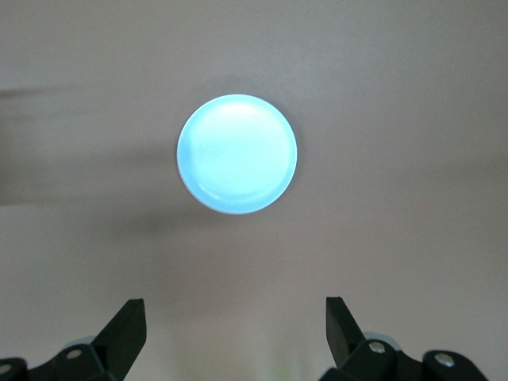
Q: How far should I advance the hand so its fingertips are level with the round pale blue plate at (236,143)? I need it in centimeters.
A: Still 33.7 centimeters.
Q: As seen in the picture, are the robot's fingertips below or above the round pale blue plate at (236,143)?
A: The robot's fingertips appear below the round pale blue plate at (236,143) in the picture.
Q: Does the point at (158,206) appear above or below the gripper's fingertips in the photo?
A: The point at (158,206) appears above the gripper's fingertips in the photo.
